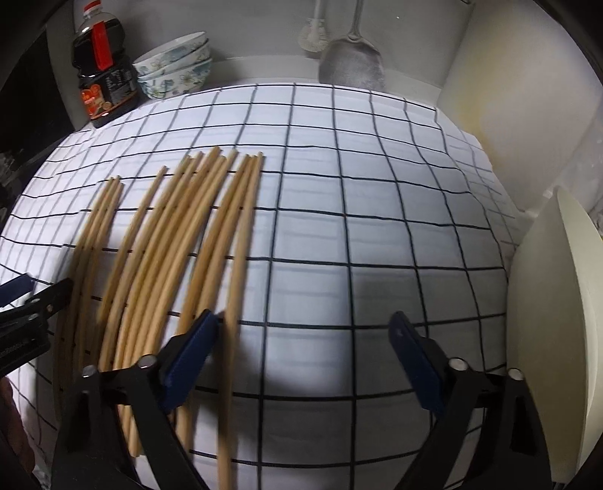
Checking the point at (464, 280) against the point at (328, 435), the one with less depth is the point at (328, 435).
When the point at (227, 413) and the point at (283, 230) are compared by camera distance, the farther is the point at (283, 230).
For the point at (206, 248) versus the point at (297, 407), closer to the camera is the point at (297, 407).
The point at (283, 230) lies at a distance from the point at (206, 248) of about 0.051 m.
